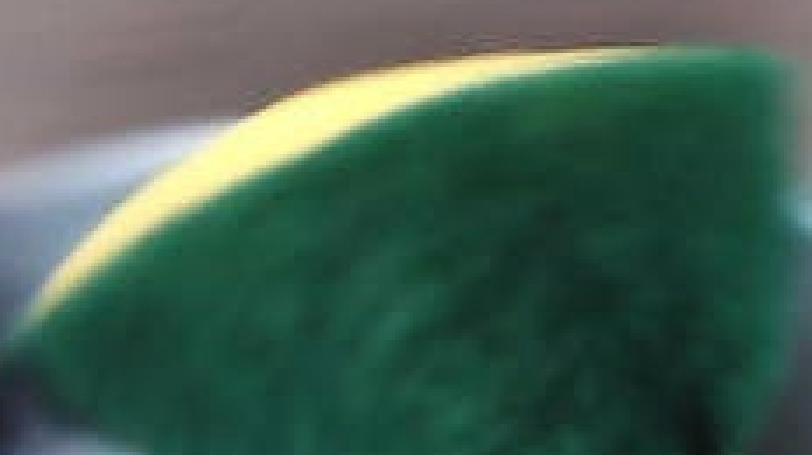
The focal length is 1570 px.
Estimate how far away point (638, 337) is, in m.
0.14
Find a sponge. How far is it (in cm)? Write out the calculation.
Position in the image: (446, 320)
Opposite edges: (202, 149), (757, 417)
Size in pixels = √((757 - 202)² + (417 - 149)²) = 616 px
Physical size ≈ 5.8 cm
Distance from the camera = focal length · physical size / size in pixels = 1570 · 5.8 / 616 = 14.8 cm
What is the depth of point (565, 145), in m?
0.14
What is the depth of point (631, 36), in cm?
31.6
